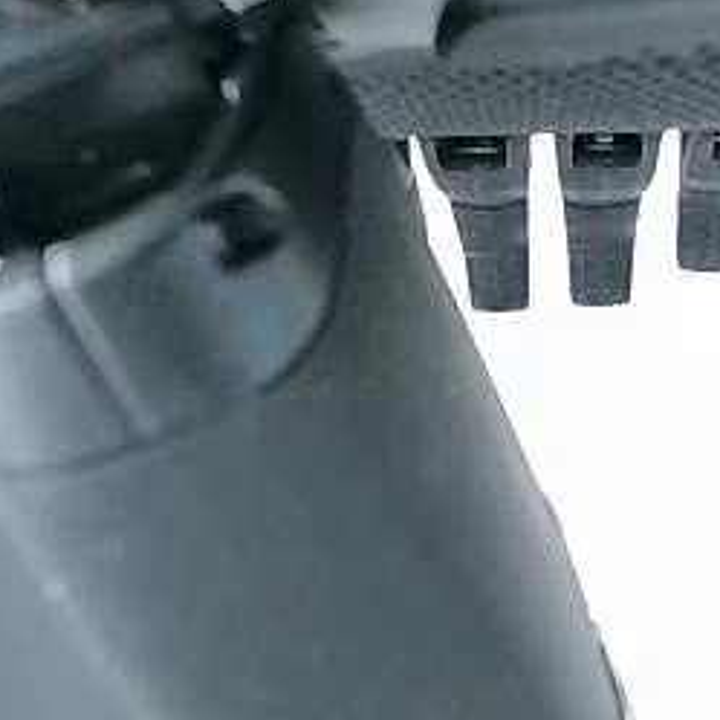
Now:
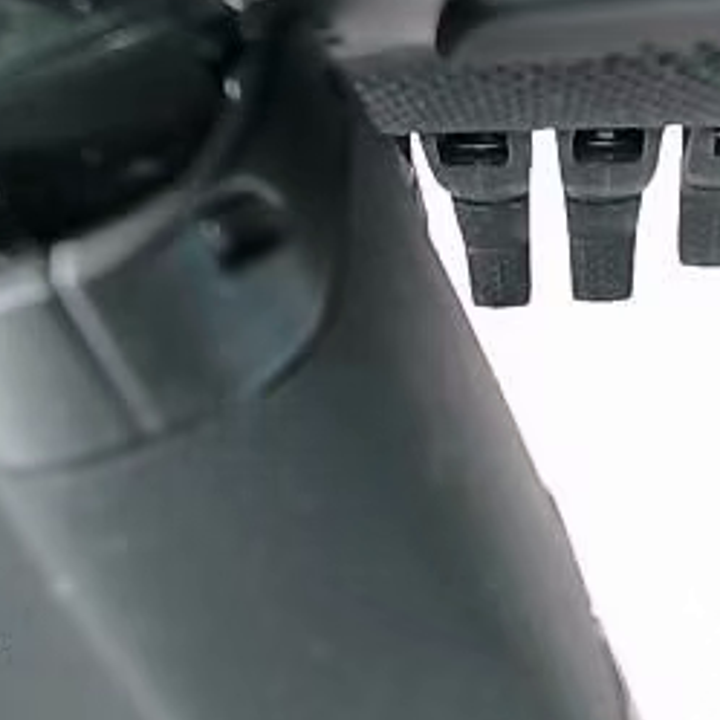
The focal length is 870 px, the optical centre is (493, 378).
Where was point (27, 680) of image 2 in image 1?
out of view
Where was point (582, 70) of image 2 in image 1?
on the gripper
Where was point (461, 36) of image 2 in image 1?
on the gripper
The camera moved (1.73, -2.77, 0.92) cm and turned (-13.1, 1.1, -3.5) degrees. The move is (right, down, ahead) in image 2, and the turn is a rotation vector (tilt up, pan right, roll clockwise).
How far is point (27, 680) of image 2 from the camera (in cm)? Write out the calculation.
In image 1: out of view, so can't triangulate
Depth ≈ 50.9 cm
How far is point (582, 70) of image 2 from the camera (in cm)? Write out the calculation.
In image 1: it moves with the camera, so can't triangulate
Depth ≈ 7.8 cm
